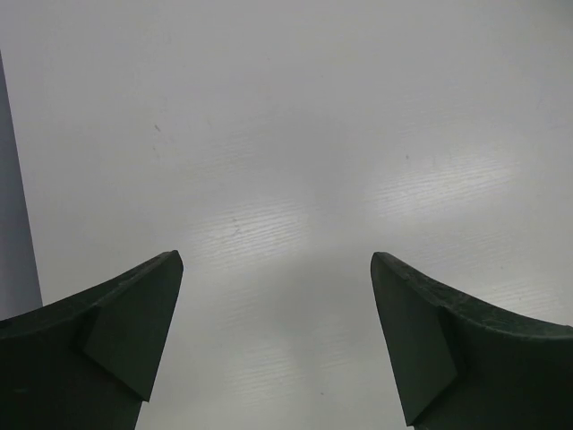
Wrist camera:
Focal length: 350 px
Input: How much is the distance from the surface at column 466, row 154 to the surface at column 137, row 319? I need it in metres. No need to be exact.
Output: 0.35 metres
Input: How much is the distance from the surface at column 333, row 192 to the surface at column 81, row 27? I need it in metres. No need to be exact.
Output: 0.33 metres
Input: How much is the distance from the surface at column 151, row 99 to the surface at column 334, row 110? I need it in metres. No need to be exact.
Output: 0.19 metres
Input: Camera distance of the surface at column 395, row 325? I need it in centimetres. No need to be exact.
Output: 12 centimetres
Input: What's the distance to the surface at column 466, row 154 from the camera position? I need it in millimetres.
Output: 357 millimetres
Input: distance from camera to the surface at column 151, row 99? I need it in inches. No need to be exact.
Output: 15 inches
